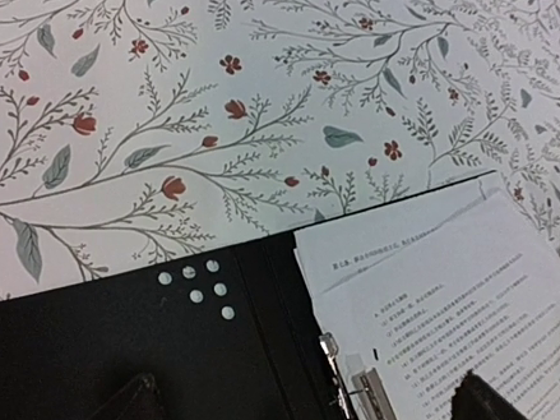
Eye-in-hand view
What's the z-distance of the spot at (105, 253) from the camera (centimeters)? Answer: Approximately 24.4 cm.
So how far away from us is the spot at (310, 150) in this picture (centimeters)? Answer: Somewhere near 31.0 cm.
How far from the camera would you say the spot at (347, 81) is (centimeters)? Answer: I'd say 34.2 cm.
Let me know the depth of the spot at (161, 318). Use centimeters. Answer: I'd estimate 24.1 cm.
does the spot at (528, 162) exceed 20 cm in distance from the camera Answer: yes
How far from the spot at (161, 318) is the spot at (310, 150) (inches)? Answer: roughly 6.1 in
